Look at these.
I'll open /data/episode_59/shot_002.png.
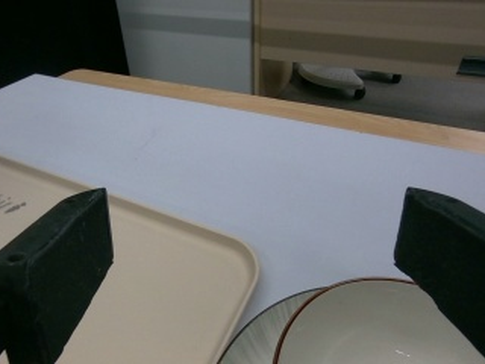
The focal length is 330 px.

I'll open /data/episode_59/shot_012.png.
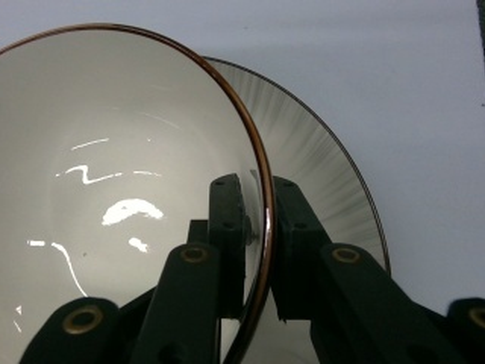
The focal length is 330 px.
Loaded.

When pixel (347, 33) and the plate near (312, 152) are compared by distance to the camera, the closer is the plate near (312, 152).
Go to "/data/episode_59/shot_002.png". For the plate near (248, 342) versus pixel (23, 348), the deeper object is the plate near (248, 342).
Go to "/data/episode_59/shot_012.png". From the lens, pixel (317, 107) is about 15 centimetres away.
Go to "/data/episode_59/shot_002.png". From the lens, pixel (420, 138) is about 44 centimetres away.
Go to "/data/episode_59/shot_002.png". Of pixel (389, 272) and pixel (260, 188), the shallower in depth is pixel (389, 272).
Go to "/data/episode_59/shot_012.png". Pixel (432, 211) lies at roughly 13 centimetres from the camera.
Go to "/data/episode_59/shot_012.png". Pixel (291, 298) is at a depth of 7 centimetres.
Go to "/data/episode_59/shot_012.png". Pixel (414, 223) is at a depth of 13 centimetres.
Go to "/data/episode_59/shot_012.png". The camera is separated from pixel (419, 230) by 13 centimetres.
